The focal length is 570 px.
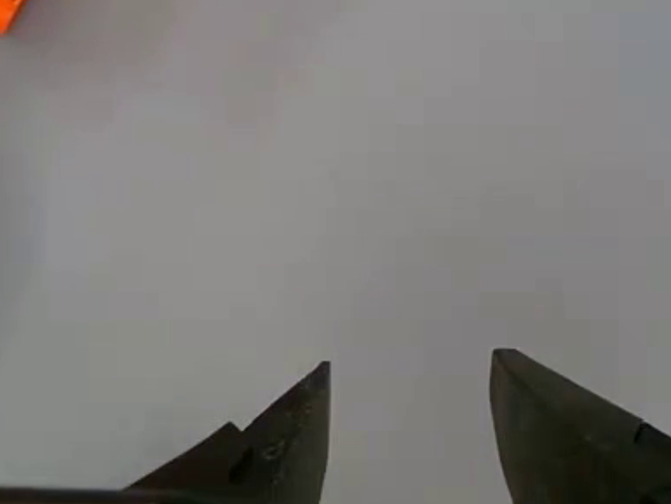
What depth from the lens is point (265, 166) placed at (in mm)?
220

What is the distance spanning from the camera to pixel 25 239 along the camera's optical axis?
0.232 meters

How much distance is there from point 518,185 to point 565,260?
0.033 metres

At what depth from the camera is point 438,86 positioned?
212 mm

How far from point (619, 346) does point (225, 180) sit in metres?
0.161

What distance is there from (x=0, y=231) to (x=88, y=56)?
80 millimetres

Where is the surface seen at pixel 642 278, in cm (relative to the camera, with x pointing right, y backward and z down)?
(11.3, -20.4, 1.0)

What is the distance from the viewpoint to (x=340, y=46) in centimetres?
21.6

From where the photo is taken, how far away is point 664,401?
0.203 m

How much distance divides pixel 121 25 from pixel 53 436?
0.169 m

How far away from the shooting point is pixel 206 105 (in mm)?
223

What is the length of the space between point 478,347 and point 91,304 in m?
0.155

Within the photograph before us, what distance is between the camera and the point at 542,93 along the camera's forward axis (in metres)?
0.207

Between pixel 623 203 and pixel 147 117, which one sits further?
pixel 147 117

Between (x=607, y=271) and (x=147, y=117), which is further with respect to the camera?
(x=147, y=117)

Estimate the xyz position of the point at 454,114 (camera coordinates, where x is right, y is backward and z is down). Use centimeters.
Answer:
(4.4, -21.1, -5.1)

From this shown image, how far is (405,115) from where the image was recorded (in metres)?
0.214

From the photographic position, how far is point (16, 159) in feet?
0.762

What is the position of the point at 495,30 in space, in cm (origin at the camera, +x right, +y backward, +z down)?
(5.9, -20.9, -8.1)

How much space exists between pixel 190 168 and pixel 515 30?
0.435 feet
